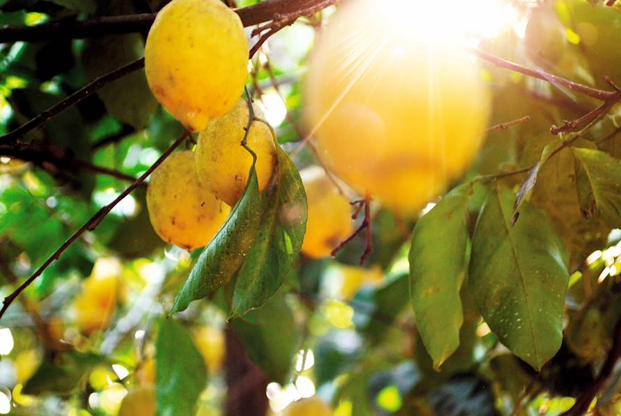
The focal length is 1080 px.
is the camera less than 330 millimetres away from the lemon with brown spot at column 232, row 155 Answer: Nope.
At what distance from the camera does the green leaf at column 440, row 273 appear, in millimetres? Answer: 713
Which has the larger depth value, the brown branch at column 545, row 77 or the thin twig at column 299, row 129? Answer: thin twig
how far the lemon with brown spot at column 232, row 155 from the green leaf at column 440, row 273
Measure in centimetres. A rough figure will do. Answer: 17
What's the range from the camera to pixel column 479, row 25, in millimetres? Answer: 780
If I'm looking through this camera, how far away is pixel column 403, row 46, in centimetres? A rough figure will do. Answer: 76
